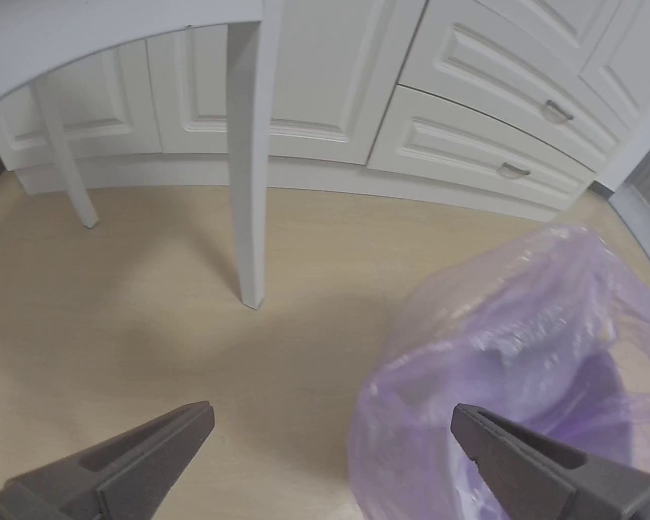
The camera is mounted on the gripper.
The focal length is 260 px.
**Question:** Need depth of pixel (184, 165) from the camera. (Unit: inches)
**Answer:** 18.9

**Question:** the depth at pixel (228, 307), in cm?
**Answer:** 38.0

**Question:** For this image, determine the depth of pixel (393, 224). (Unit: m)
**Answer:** 0.575

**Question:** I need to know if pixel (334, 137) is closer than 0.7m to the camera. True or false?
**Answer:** True

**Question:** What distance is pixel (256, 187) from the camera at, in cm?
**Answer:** 22.3

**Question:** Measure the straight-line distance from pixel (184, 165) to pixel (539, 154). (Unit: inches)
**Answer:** 32.8

